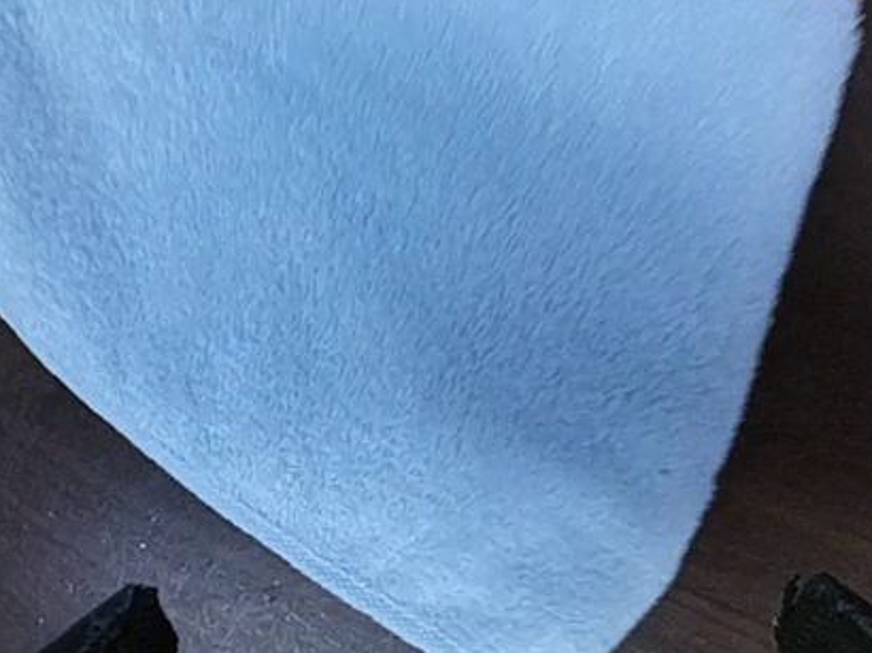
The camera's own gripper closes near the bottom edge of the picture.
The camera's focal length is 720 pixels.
Advance the TCP 8 in along its approach direction: would it remain short of the blue towel at pixel (383, 173)? Yes or no?
Answer: no
Quick one: is the blue towel at pixel (383, 173) leftward of the tool tip? Yes or no?
Answer: yes
What's the tool-frame vertical offset between the gripper's line and the blue towel at pixel (383, 173)? Measure in inches.
Answer: up 1.5 in
